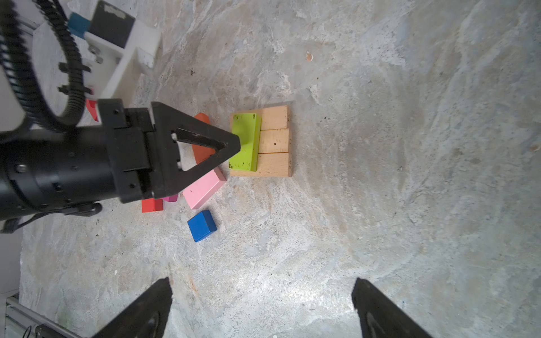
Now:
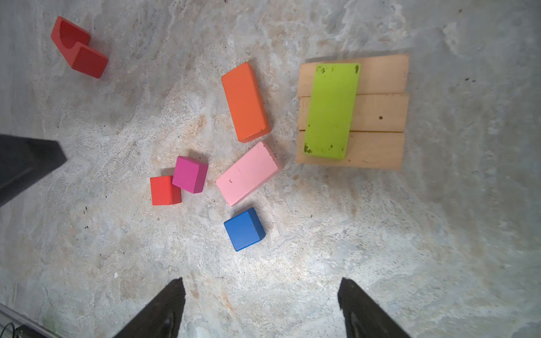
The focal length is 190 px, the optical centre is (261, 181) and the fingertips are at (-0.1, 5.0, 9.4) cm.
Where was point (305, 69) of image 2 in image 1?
[233, 116]
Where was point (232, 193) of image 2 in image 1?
[192, 200]
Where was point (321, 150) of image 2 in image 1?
[237, 166]
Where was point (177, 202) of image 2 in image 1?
[160, 210]
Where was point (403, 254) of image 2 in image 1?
[301, 235]
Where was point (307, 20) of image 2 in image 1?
[237, 85]
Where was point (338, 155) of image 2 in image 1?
[247, 168]
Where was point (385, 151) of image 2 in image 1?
[278, 165]
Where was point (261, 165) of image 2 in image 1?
[210, 179]
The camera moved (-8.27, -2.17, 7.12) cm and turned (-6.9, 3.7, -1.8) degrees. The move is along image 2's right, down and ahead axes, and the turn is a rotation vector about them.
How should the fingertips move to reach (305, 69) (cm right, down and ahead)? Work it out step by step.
Match in image 1: (233, 116)
Lens distortion: small
Without the rotation = (233, 116) rotated by (6.9, -3.7, 1.8) degrees = (221, 87)
Parallax in x = 221 - 305 = -84 px
Pixels from centre = 221 - 261 = -40 px
Depth = (focal length × move right - pixels from centre × move ahead) / parallax = (190 × (-8.27) - (-40) × 7.12) / (-84) = (-1571.3 - (-284.8)) / (-84) = -1286.5 / (-84) = 15.3 cm
Right of the camera ≈ 3.5 cm
Down from the camera ≈ -8.6 cm
From the fingertips = (right, down, depth) - fingertips = (3.5, -8.6, 15.3) - (-0.1, 5.0, 9.4) = (3.6, -13.6, 5.9) cm
Between the fingers? no
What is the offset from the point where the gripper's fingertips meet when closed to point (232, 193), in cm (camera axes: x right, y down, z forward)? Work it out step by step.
Match in image 1: (192, 200)
Lens distortion: small
Without the rotation = (192, 200) rotated by (6.9, -3.7, 1.8) degrees = (178, 175)
Parallax in x = 178 - 232 = -54 px
Pixels from centre = 178 - 261 = -83 px
Depth = (focal length × move right - pixels from centre × move ahead) / parallax = (190 × (-8.27) - (-83) × 7.12) / (-54) = (-1571.3 - (-590.96)) / (-54) = -980.34 / (-54) = 18.2 cm
Right of the camera = (x - centre x) × depth / focal length = (232 - 261) × 18.2 / 190 = -2.8 cm
Down from the camera = (y - centre y) × depth / focal length = (193 - 181) × 18.2 / 190 = 1.1 cm
From the fingertips = (right, down, depth) - fingertips = (-2.8, 1.1, 18.2) - (-0.1, 5.0, 9.4) = (-2.7, -3.9, 8.8) cm
Between the fingers? no
